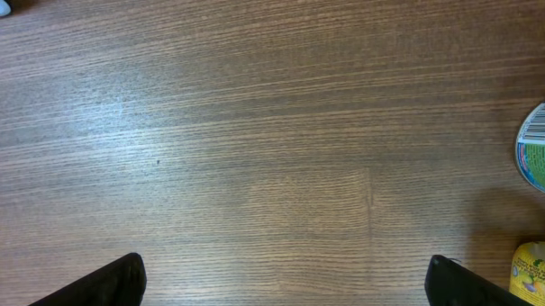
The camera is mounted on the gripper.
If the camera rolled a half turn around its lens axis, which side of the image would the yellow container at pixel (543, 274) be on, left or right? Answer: Left
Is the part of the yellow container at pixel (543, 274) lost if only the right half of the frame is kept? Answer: No
